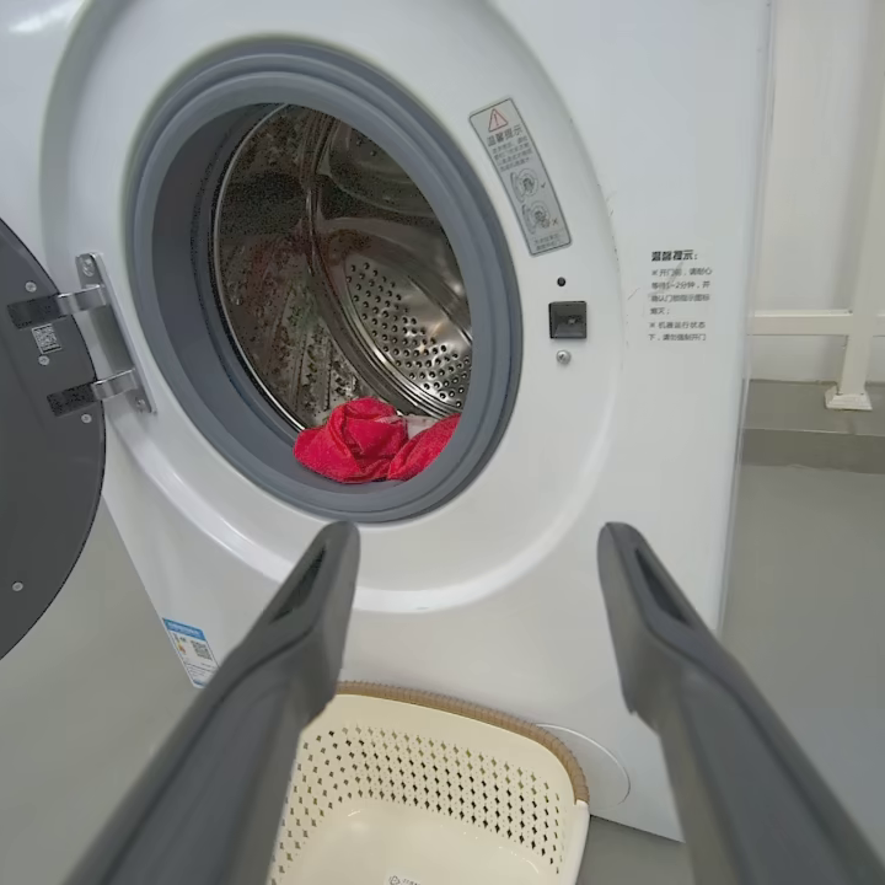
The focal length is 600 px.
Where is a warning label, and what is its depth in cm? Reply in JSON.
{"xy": [519, 175], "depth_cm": 32.1}
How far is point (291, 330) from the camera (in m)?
0.747
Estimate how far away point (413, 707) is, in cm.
51.0
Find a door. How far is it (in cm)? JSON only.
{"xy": [42, 529], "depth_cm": 47.4}
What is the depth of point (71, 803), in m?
0.620
